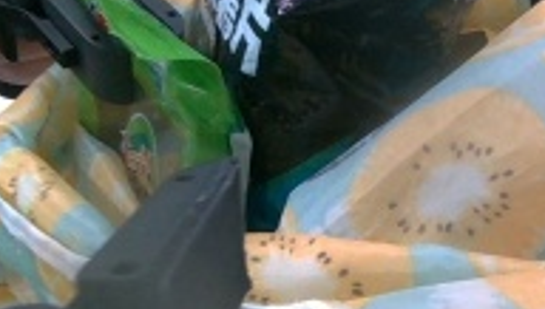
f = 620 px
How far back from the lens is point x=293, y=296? That's 4.8 in.
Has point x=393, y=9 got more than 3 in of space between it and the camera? yes
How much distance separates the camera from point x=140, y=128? It's 8.8 in away.
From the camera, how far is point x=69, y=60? It's roughly 8.6 in from the lens.
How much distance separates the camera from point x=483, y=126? Somewhere near 4.9 in.
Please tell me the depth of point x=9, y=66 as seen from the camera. Estimated at 12.1 in.
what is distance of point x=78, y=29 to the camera The depth is 8.5 in.
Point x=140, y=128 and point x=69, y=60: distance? Looks like 1.2 in.
